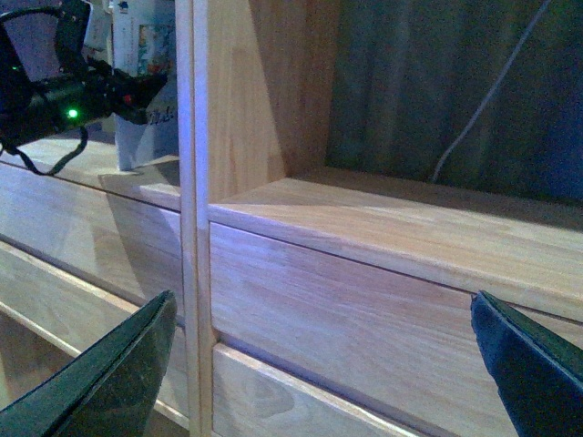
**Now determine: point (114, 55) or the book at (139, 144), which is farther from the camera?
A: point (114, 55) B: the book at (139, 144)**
B

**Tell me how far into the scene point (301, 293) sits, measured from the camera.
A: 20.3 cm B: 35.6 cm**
B

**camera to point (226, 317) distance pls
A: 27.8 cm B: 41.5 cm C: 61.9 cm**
B

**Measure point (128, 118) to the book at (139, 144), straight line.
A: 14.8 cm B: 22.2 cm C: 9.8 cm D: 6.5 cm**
D

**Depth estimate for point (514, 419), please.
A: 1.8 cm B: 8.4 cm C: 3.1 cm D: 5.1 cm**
B

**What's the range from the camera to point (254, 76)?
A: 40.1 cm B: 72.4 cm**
A

